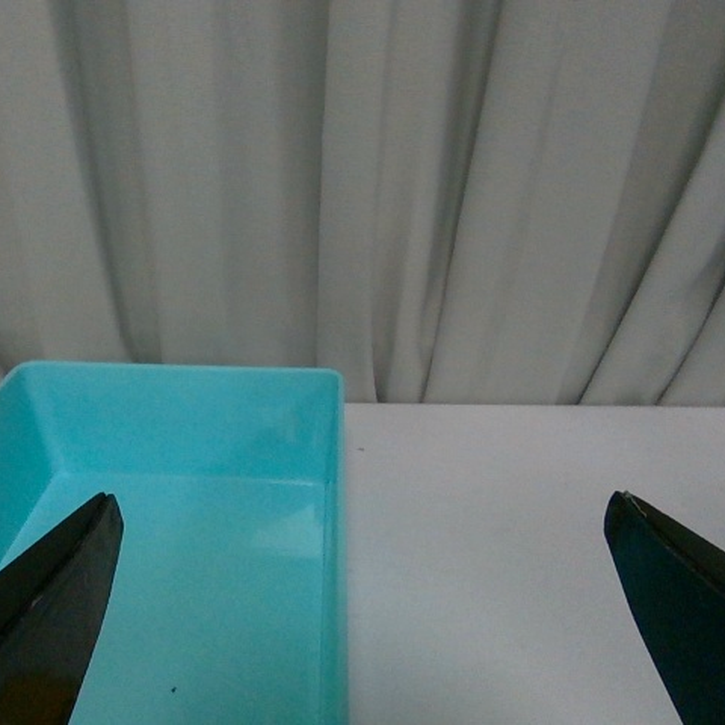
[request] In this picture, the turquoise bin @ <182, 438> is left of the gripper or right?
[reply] left
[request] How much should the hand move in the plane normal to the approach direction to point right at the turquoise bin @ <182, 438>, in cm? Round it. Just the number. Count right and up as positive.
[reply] -10, -21
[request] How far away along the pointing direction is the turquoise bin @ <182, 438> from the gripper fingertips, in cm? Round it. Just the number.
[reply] 30
